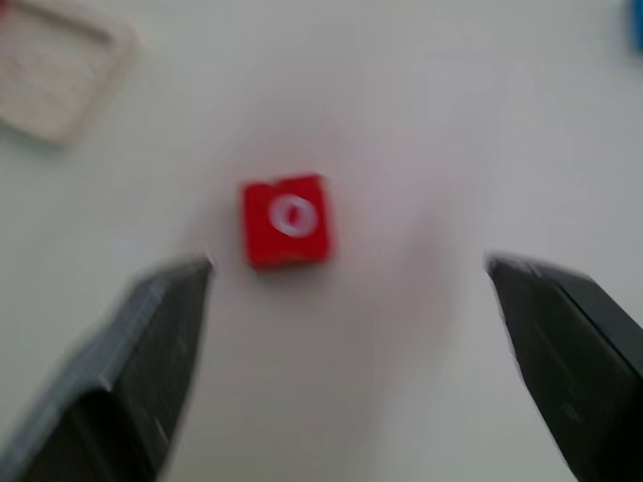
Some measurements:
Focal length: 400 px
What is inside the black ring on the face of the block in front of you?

The ring is white or pale, not black; its centre is red.

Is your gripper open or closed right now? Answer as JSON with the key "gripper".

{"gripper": "open"}

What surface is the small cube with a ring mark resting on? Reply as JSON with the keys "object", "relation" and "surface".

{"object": "cube with a ring mark", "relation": "on", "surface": "white surface"}

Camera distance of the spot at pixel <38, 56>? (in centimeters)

16.9cm.

